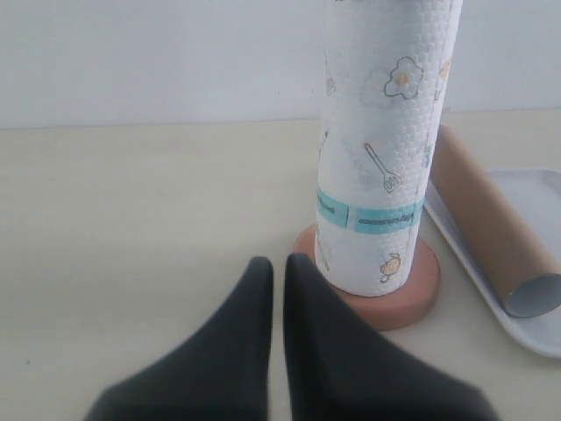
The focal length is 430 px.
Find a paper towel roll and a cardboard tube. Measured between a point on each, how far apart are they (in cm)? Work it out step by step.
Paper towel roll: at (390, 47), depth: about 22.3 cm
Cardboard tube: at (521, 269), depth: about 33.5 cm
Offset in the image plane: about 18.6 cm
Depth offset = 33.5 - 22.3 = 11.2 cm
Total distance = sqrt(offset in the image plane^2 + depth offset^2) = sqrt(18.6^2 + 11.2^2) = 21.7 cm
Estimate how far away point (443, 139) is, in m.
0.485
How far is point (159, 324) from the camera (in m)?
0.343
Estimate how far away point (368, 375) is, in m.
0.061
